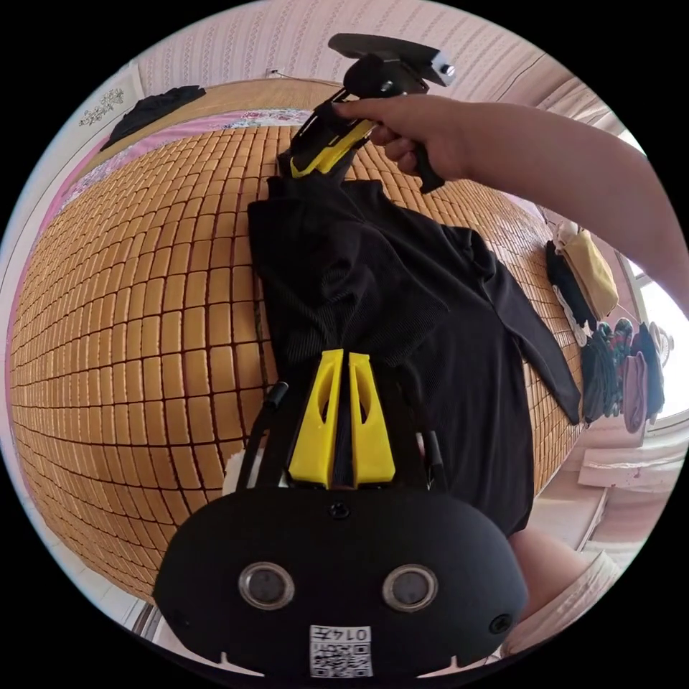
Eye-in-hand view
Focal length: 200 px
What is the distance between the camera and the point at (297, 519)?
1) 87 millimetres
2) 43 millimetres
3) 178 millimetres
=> 2) 43 millimetres
